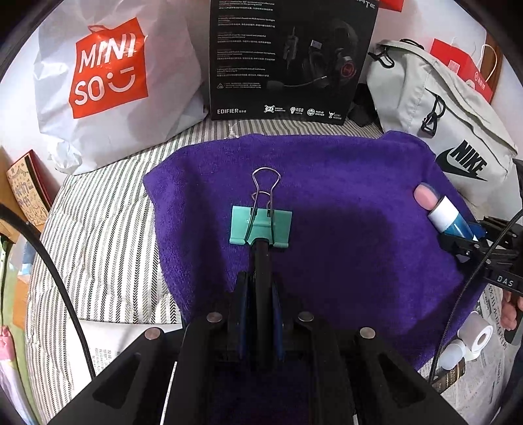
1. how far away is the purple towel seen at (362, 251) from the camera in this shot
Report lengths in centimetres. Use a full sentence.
The photo places the purple towel seen at (362, 251) at a depth of 14.4cm.
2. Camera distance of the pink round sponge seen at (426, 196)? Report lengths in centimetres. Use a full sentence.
The pink round sponge seen at (426, 196) is at a depth of 17.3cm.
